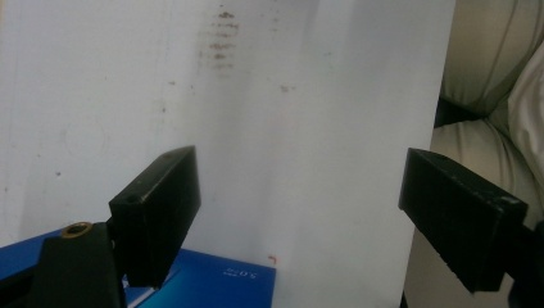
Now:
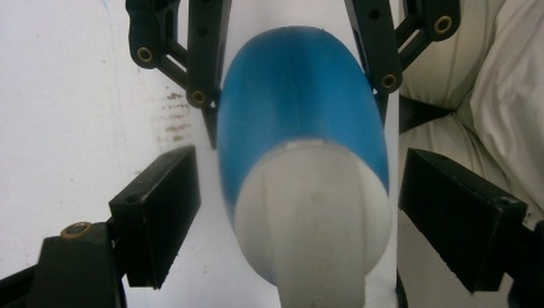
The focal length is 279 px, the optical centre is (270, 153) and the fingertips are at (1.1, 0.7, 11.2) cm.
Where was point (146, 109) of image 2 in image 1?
[195, 23]
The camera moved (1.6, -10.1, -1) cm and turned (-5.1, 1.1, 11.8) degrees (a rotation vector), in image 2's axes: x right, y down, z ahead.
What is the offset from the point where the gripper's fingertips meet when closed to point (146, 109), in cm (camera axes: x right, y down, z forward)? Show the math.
Same point in image 1: (195, 23)
Lens distortion: small
With the camera's turn undone = (195, 23) rotated by (5.1, -1.1, -11.8) degrees = (157, 11)
Disparity in y = 11 − 109 = -98 px
Pixels from centre = 11 − 153 = -142 px
Depth = (focal length × move down − pixels from centre × move ahead) / disparity = (279 × (-10.1) − (-142) × (-1)) / (-98) = (-2817.9 − 142) / (-98) = -2959.9 / (-98) = 30.2 cm
Right of the camera = (x − centre x) × depth / focal length = (146 − 270) × 30.2 / 279 = -13.4 cm
Down from the camera = (y − centre y) × depth / focal length = (109 − 153) × 30.2 / 279 = -4.8 cm
Offset = (right, down, depth) − fingertips = (-13.4, -4.8, 30.2) − (1.1, 0.7, 11.2) = (-14.5, -5.5, 19.0) cm
Is that point where the fingertips would close? no
